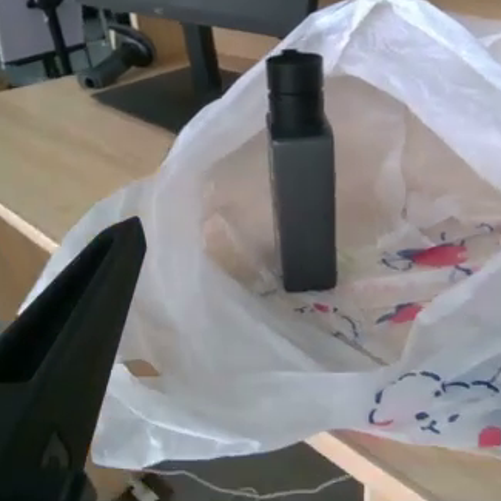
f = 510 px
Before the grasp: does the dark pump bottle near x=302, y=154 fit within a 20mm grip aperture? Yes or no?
No
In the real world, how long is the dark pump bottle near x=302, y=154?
140mm
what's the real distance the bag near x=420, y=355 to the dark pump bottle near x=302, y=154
120mm
